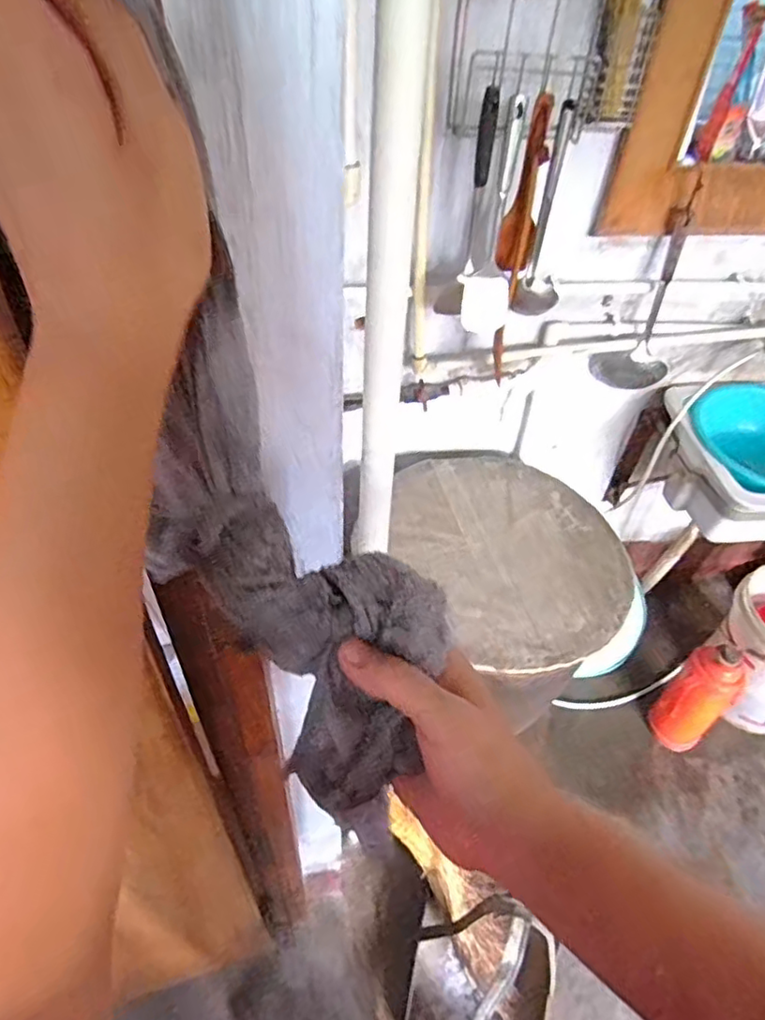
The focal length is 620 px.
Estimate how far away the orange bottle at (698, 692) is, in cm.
145.1
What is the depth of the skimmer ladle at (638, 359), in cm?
116.9
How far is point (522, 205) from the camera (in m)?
0.921
